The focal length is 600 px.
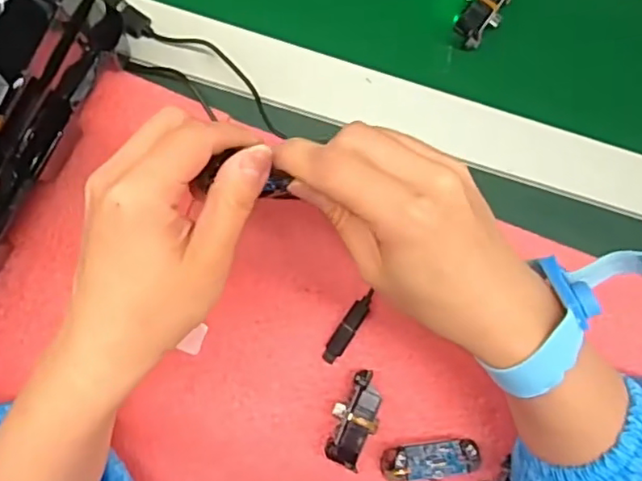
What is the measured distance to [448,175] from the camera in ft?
0.77

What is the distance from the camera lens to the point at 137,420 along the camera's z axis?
1.153ft

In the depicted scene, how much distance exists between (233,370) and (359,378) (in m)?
0.07

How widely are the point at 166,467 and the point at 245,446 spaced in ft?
0.15

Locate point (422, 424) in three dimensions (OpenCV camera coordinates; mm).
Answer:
(63, 114, 370)

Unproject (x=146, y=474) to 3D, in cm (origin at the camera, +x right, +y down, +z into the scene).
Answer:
(-10.1, 13.6, 34.8)

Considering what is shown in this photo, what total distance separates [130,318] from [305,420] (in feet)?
0.53

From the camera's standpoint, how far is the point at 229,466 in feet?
1.15

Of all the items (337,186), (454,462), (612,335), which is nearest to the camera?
(337,186)

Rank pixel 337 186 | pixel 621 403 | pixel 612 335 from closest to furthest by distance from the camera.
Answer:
1. pixel 337 186
2. pixel 621 403
3. pixel 612 335

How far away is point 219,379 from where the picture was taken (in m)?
0.36

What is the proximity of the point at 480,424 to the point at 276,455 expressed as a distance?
12.6cm

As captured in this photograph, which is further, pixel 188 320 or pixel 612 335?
pixel 612 335

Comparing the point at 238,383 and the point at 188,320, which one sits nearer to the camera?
the point at 188,320

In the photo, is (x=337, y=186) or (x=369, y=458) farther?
(x=369, y=458)

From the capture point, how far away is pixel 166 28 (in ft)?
1.26

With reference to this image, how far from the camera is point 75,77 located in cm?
32.7

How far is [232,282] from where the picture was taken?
14.20 inches

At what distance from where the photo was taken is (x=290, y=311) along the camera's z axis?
367mm

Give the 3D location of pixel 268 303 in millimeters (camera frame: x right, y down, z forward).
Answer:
(-32, 38, 364)

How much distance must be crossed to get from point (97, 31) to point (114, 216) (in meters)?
0.15

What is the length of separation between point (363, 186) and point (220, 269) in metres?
0.07

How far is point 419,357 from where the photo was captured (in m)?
0.37
